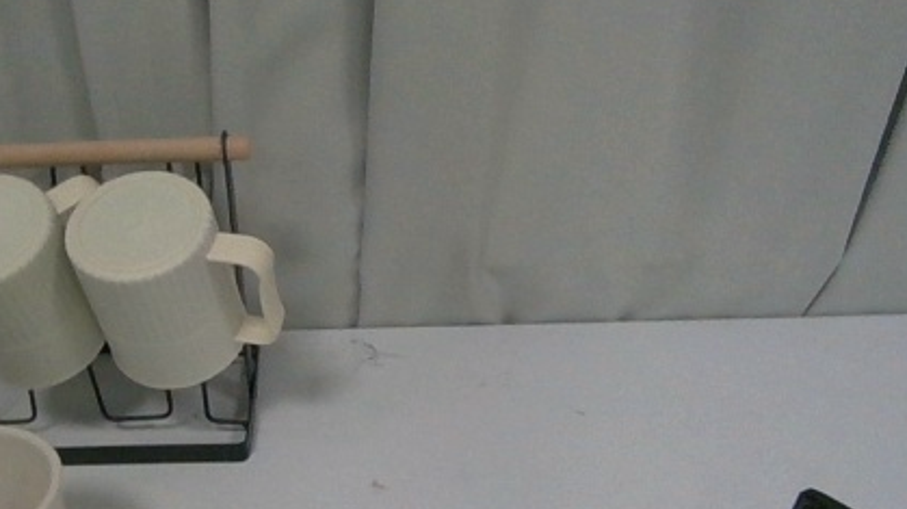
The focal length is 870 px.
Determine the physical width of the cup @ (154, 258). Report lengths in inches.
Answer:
3.4
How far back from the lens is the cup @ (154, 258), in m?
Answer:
0.417
